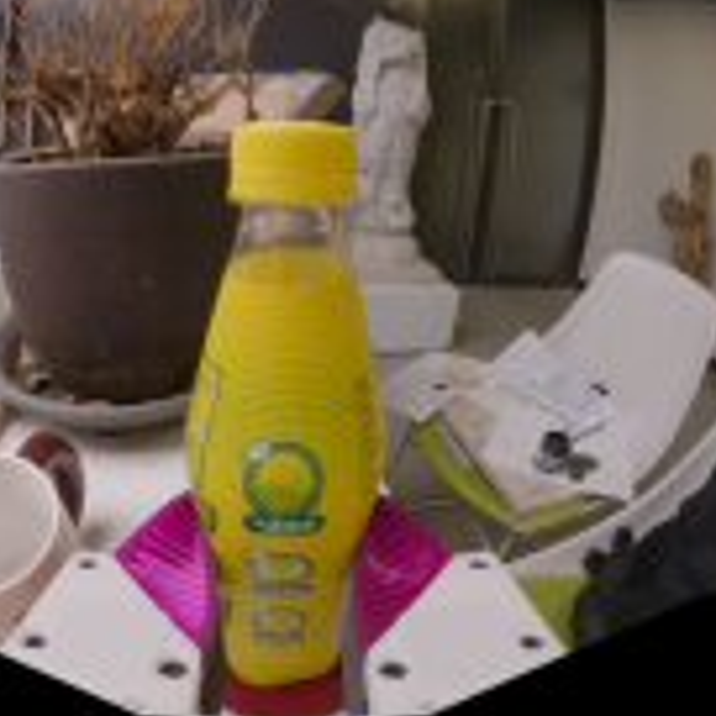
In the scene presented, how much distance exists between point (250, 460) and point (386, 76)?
6.927ft

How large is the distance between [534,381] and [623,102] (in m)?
3.20

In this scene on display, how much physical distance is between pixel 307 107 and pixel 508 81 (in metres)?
2.81

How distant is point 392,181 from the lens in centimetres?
204.6

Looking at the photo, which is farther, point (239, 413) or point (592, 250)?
point (592, 250)

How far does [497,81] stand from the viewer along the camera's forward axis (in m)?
2.58

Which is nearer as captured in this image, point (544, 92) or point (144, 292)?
point (144, 292)

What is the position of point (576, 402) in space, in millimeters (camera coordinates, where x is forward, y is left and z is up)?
(974, -508, -111)

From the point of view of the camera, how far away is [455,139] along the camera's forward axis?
2.72 m

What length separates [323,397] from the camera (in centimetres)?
9.9

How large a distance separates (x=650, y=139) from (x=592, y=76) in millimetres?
681

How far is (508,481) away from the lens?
0.74 metres

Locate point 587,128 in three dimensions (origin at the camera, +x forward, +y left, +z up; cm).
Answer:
(297.6, -189.7, 171.5)

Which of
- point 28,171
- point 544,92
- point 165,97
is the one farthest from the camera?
point 544,92

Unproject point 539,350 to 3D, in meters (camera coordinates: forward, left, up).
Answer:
(1.085, -0.455, 0.011)

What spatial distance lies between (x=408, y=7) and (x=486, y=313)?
1.95 metres

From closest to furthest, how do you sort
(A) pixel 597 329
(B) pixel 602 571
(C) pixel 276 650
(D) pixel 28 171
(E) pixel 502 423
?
(C) pixel 276 650
(D) pixel 28 171
(B) pixel 602 571
(E) pixel 502 423
(A) pixel 597 329

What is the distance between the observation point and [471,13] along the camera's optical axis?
2.32m

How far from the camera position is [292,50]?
6.663ft

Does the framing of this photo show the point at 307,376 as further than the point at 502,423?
No

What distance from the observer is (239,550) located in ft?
0.37

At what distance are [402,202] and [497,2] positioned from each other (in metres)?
1.81

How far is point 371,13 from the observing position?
2.04 meters
